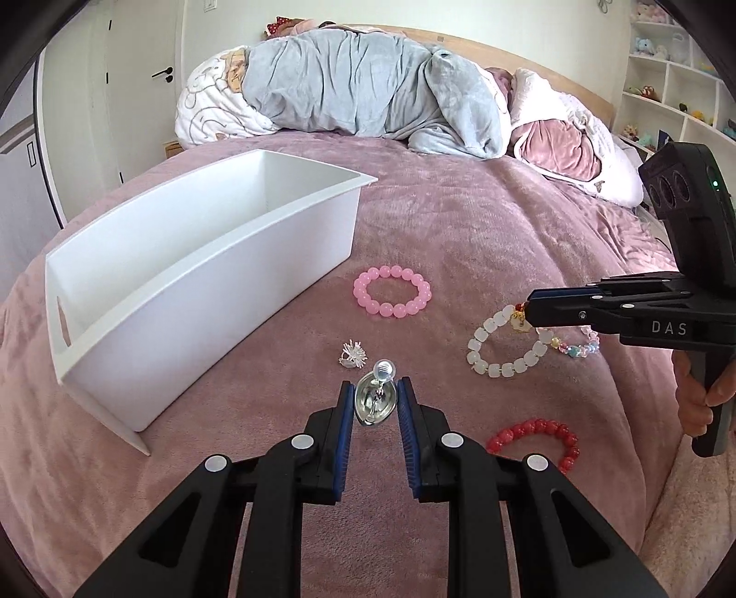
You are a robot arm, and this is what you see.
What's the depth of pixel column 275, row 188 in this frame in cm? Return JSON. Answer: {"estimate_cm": 32.0}
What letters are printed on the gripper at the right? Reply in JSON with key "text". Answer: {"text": "DAS"}
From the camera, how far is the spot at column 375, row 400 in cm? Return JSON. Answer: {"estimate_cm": 11.5}
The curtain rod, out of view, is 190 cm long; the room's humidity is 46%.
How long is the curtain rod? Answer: 190 cm
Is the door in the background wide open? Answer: No, the door in the background is closed.
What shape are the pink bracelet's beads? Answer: Round, like little balls
